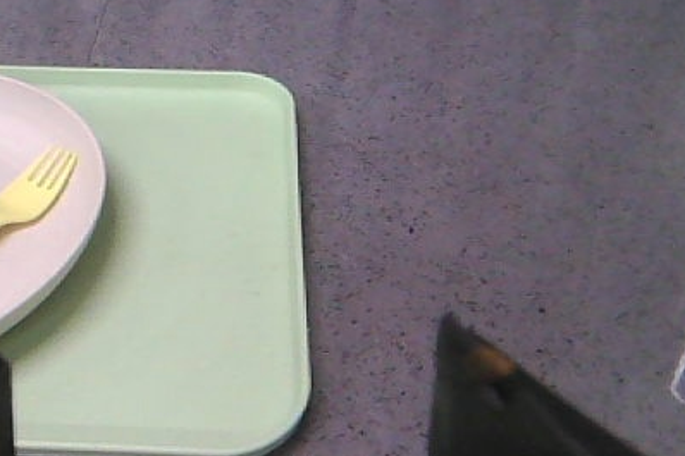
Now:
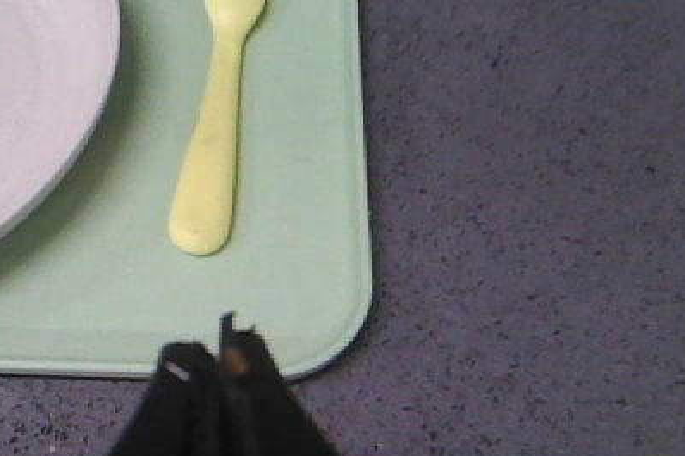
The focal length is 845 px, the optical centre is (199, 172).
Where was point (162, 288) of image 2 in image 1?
[129, 391]
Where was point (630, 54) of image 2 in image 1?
[520, 227]
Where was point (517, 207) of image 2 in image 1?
[432, 335]
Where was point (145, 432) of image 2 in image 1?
on the gripper
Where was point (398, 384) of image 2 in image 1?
out of view
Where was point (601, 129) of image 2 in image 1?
[499, 280]
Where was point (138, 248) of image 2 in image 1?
[110, 360]
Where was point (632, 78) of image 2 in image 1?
[522, 244]
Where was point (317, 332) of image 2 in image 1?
[263, 427]
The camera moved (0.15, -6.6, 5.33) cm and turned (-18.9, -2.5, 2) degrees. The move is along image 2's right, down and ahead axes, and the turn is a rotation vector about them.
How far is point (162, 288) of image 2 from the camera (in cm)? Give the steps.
Match in image 1: (129, 391)
Lens distortion: small
Without the rotation = (129, 391) rotated by (18.9, 2.5, -2) degrees = (170, 109)
Parallax in y = 109 - 288 = -179 px
Pixels from centre = 109 - 172 = -63 px
Depth = (focal length · move down - pixels from centre · move ahead) / parallax = (845 · (-6.6) - (-63) · 5.33) / (-179) = (-5577 - (-335.79)) / (-179) = -5241.21 / (-179) = 29.3 cm
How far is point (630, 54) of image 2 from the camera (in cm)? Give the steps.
Match in image 1: (520, 227)
Lens distortion: small
Without the rotation = (520, 227) rotated by (18.9, 2.5, -2) degrees = (573, -72)
Parallax in y = -72 - 54 = -126 px
Pixels from centre = -72 - 172 = -244 px
Depth = (focal length · move down - pixels from centre · move ahead) / parallax = (845 · (-6.6) - (-244) · 5.33) / (-126) = (-5577 - (-1300.52)) / (-126) = -4276.48 / (-126) = 33.9 cm
